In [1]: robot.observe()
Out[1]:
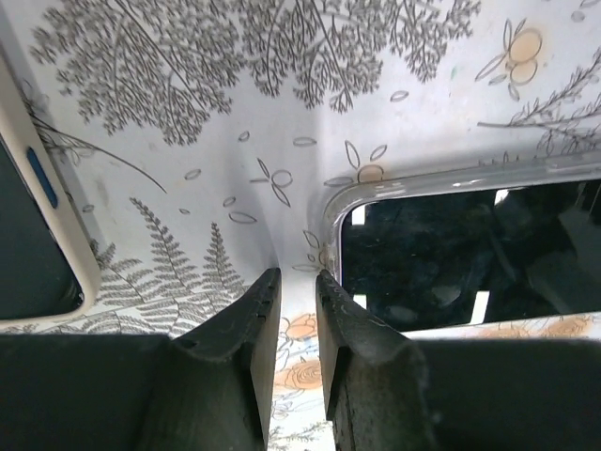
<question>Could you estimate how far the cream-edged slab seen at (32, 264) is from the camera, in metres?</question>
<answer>0.115</answer>
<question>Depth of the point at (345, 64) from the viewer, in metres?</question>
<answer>0.107</answer>
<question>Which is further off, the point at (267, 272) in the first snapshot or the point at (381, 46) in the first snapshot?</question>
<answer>point at (267, 272) in the first snapshot</answer>
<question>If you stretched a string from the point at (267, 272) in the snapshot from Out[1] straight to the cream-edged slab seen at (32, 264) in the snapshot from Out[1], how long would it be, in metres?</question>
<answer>0.076</answer>
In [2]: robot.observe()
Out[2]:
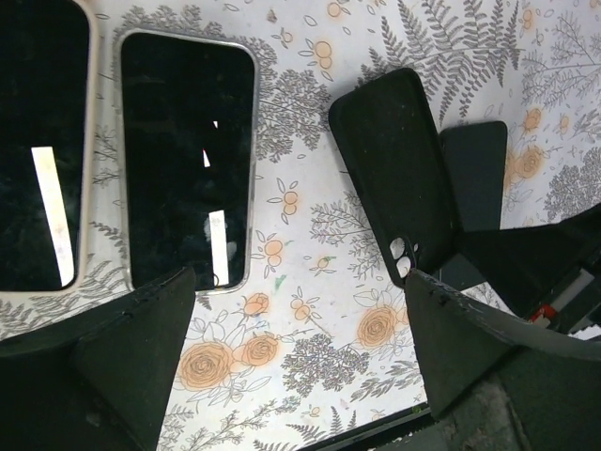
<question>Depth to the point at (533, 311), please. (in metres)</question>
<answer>0.228</answer>
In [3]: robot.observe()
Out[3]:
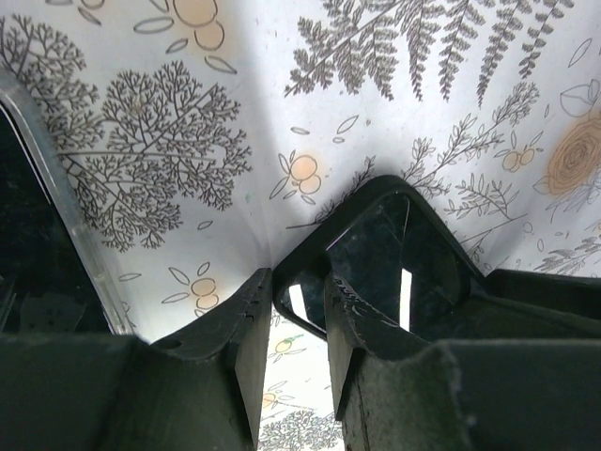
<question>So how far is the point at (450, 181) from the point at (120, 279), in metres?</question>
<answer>0.142</answer>
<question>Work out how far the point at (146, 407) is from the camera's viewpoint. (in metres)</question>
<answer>0.038</answer>
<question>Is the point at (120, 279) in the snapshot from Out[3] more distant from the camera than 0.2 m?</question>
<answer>Nope</answer>
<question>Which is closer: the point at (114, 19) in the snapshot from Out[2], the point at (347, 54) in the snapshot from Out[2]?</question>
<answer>point at (114, 19) in the snapshot from Out[2]</answer>
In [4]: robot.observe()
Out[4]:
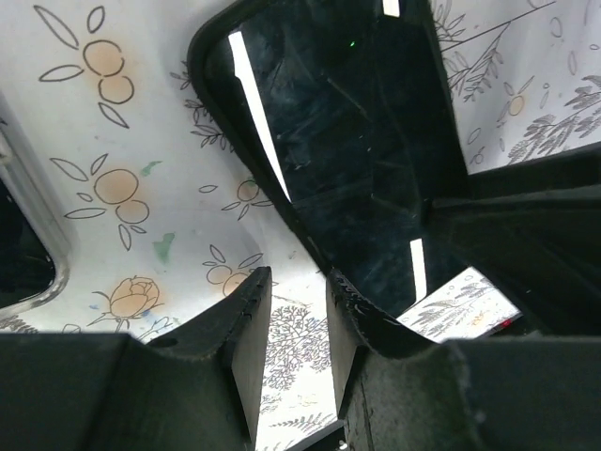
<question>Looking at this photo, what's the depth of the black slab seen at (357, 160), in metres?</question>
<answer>0.136</answer>
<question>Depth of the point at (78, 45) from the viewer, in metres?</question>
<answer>0.093</answer>
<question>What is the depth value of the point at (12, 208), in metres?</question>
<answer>0.095</answer>
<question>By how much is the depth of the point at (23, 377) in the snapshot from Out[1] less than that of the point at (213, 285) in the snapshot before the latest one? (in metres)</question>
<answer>0.115</answer>
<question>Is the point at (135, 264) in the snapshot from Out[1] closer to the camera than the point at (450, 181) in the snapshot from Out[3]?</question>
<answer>Yep</answer>
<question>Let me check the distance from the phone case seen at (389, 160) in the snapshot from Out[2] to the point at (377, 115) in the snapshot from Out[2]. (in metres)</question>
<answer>0.032</answer>
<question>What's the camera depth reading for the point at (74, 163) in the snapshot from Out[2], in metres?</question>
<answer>0.184</answer>
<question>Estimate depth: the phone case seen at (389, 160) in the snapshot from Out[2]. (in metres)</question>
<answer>0.256</answer>
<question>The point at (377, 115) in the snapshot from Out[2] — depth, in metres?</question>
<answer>0.245</answer>
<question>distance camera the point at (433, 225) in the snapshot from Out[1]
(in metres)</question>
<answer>0.139</answer>
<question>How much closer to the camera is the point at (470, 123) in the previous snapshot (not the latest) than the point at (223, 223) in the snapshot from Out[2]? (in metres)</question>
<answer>0.074</answer>
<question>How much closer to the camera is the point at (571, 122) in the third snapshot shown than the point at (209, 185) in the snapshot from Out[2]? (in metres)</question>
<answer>0.042</answer>
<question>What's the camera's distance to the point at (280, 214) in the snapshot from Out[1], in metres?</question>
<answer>0.134</answer>
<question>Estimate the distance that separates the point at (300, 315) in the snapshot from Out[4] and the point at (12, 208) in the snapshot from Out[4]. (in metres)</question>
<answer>0.120</answer>
